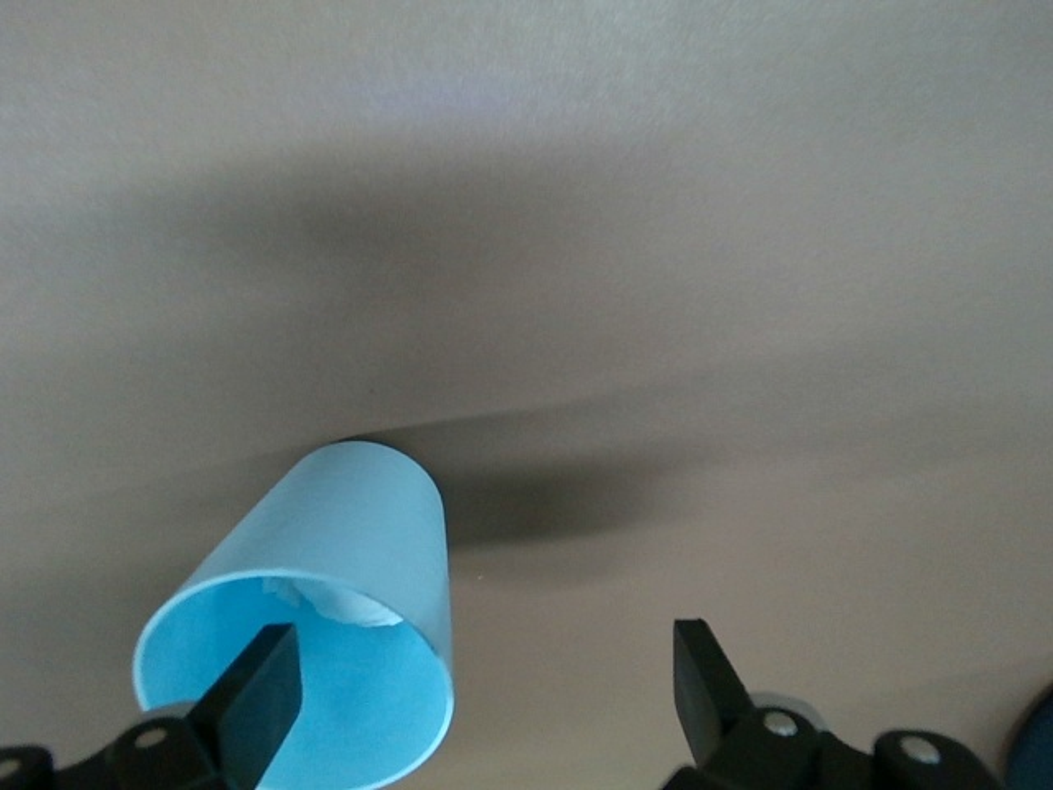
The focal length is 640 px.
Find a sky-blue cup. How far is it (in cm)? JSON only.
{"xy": [338, 555], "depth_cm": 15.0}
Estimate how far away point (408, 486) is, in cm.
20.1
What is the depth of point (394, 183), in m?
0.18
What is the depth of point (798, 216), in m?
0.19
